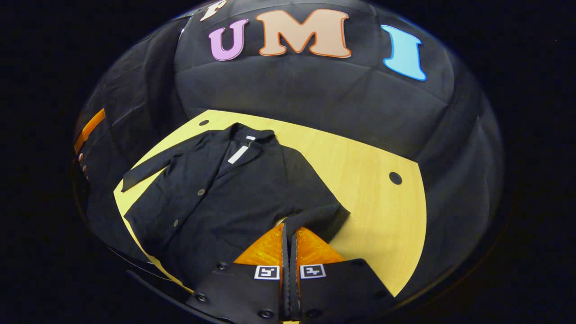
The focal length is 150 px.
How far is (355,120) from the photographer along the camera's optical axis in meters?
0.50

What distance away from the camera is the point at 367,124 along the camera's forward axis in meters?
0.48

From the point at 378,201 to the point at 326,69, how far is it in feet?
1.74

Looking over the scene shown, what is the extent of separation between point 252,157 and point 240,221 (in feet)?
0.70

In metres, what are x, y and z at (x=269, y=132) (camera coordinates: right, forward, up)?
(-0.054, 0.490, 0.171)

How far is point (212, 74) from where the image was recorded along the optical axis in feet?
1.81

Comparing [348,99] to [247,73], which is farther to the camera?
[247,73]

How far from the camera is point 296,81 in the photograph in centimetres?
47.7

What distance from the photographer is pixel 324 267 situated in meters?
0.07

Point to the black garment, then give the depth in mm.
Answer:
(216, 189), 357 mm

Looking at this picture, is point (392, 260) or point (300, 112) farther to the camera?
point (300, 112)

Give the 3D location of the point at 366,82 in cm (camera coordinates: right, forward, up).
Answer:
(29.0, 36.5, 37.9)

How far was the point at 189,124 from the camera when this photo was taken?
25.22 inches

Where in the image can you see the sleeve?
(315, 216)

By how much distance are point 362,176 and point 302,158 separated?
0.19m

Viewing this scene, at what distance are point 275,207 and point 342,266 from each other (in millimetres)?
269

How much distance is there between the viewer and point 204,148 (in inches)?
18.17

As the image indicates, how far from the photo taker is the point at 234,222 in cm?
29.9

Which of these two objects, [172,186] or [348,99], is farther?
[348,99]
